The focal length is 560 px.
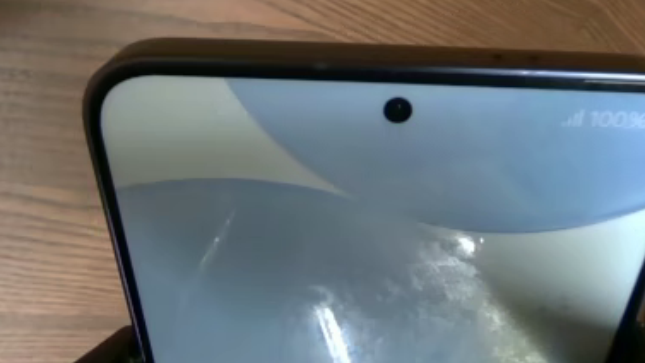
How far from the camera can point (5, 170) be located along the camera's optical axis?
0.265 m

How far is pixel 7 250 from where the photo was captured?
0.924ft

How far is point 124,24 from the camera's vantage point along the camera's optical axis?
0.851 feet

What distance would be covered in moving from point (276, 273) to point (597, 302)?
0.146 feet

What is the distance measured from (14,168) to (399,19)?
21.8 cm

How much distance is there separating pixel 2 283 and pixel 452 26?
0.292m

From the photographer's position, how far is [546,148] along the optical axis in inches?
2.51

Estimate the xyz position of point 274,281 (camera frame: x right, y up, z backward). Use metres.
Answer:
(-0.006, -0.014, -0.077)

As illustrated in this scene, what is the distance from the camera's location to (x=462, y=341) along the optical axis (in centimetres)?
8.0

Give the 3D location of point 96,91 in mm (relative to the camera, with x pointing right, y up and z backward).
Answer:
(-25, 10, -64)

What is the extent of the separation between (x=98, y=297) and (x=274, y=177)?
0.283 m

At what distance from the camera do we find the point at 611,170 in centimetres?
6.5

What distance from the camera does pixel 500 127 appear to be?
0.063 meters

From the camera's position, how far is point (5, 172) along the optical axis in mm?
265

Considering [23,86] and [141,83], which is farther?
[23,86]

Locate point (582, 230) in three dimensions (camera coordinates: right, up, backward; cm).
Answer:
(3.4, -0.6, -6.9)

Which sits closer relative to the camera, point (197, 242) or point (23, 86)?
point (197, 242)

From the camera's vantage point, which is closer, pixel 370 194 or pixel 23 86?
pixel 370 194

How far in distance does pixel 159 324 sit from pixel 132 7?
0.693ft

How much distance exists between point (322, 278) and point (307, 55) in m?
0.030

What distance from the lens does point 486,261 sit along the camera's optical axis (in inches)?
2.86
